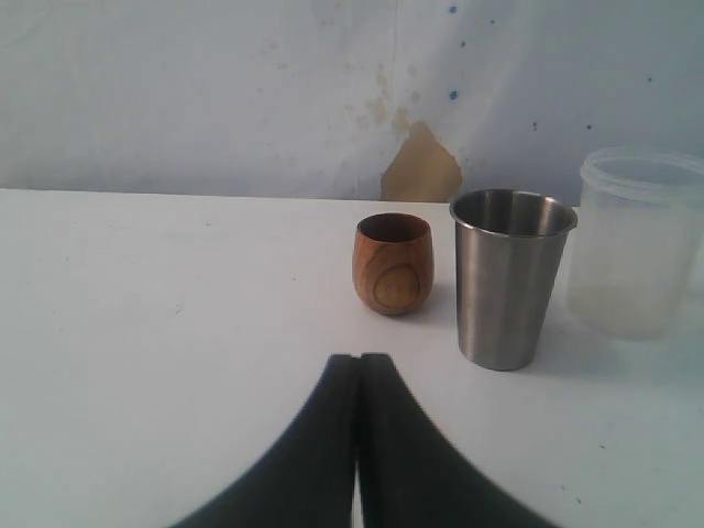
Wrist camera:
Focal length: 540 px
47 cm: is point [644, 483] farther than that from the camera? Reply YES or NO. NO.
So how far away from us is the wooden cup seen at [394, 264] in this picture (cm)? Approx. 45.9 cm.
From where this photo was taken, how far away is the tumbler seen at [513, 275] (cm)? Approx. 37.6 cm.
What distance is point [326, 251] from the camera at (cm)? Approx. 62.0 cm.
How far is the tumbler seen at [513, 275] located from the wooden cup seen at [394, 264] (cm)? Approx. 11.2 cm.
